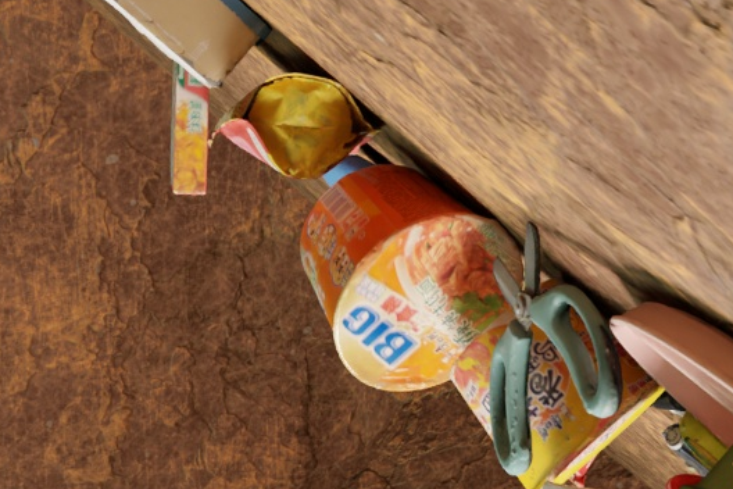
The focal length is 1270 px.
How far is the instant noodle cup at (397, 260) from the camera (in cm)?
94.9
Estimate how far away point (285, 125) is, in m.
0.94
